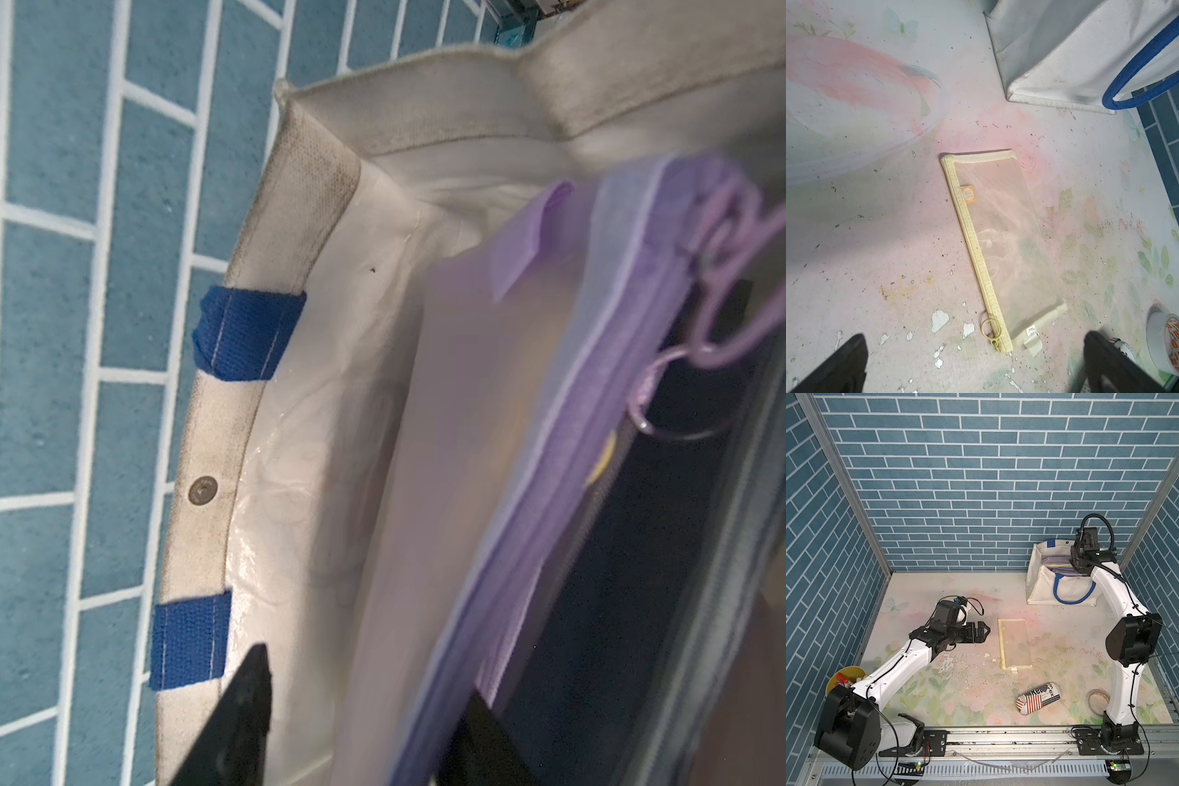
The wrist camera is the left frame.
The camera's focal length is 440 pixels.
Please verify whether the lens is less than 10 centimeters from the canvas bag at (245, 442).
Nope.
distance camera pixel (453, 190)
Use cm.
15.5 centimeters.
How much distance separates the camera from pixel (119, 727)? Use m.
0.256 meters.
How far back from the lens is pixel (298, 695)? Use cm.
22.5 centimeters.
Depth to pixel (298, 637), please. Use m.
0.227 meters.
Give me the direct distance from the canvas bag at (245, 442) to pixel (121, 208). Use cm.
12.2 centimeters.
